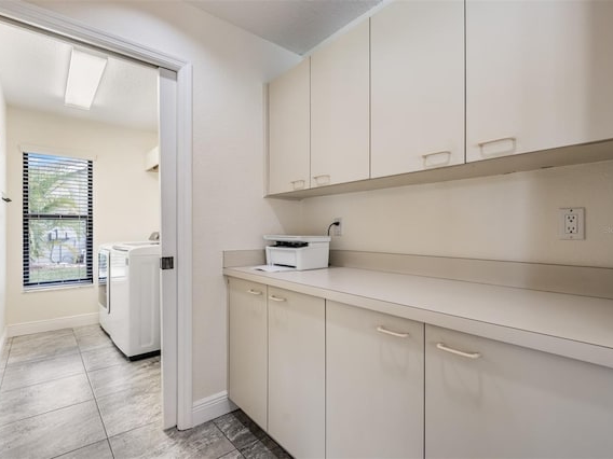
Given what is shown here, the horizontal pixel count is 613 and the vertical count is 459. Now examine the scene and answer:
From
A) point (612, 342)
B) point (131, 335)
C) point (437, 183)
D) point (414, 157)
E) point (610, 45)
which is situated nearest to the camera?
point (612, 342)

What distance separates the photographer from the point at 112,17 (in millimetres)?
1451

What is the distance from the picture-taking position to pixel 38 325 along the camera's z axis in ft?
10.6

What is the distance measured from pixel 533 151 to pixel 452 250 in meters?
0.60

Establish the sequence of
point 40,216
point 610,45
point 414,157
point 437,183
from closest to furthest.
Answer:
point 610,45
point 414,157
point 437,183
point 40,216

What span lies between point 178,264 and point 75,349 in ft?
6.90

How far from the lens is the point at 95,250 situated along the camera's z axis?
3603mm

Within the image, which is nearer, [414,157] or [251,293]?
[414,157]

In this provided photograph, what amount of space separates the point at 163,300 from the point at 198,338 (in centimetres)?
31

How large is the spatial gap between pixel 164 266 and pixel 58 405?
126 centimetres

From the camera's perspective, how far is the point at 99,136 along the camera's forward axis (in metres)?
3.64

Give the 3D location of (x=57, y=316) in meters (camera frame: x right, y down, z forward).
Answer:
(-2.89, 1.01, 3.36)

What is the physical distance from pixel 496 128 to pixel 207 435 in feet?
6.52

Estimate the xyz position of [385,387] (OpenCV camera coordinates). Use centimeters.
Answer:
(27, 53, 102)

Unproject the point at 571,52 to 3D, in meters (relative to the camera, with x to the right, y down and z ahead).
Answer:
(0.77, -0.52, 0.89)

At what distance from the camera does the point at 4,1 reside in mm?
1187

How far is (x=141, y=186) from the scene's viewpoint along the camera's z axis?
3.92 meters

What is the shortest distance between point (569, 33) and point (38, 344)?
436 centimetres

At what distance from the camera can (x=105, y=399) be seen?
77.6 inches

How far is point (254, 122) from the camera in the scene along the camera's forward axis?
78.8 inches

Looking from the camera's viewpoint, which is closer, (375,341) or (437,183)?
(375,341)

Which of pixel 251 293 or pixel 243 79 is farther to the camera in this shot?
pixel 243 79

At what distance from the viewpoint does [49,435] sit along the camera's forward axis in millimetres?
1594
